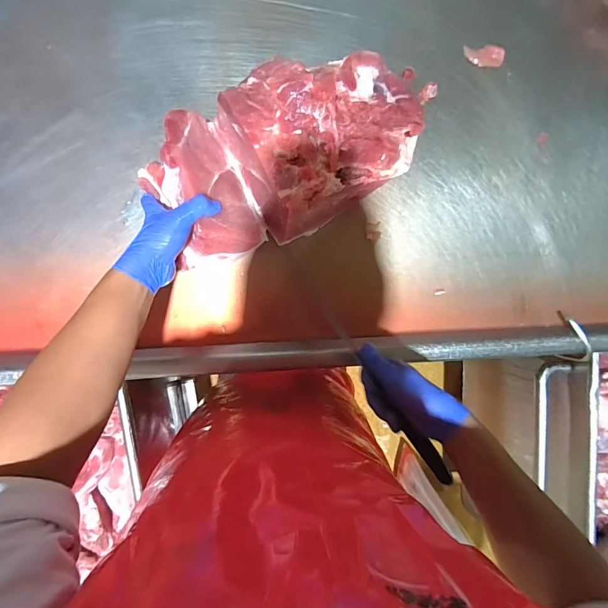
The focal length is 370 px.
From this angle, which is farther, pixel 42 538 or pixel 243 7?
pixel 243 7

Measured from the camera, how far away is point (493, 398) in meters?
1.038

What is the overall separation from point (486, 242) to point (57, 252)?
0.638 meters

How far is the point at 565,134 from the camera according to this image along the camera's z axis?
59.7cm

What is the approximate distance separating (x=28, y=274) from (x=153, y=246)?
0.826 feet

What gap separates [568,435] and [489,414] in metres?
0.255

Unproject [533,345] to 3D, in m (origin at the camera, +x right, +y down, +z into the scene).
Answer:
(0.350, 0.064, 0.567)

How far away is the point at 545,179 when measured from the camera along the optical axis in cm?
59.6

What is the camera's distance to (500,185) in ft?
1.923

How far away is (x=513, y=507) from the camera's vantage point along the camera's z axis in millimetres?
373

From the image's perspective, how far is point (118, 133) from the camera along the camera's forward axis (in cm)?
52.3

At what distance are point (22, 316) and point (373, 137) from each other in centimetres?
54.7

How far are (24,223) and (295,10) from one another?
1.627ft

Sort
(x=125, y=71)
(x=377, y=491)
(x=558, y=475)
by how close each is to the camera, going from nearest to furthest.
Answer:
(x=377, y=491), (x=125, y=71), (x=558, y=475)

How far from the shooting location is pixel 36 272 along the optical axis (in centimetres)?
52.8

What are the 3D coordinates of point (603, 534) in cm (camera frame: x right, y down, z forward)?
(87.8, 67.4, 108.8)

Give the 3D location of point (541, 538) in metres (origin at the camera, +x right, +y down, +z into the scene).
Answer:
(0.230, 0.226, 0.359)

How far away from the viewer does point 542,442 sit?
2.587ft

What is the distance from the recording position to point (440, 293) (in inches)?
22.80

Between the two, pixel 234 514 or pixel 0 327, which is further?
pixel 0 327

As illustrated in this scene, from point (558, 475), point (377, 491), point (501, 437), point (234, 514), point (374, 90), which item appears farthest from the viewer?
point (501, 437)

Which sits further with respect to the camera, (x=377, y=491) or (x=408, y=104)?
(x=408, y=104)

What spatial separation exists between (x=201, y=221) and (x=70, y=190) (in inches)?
8.90
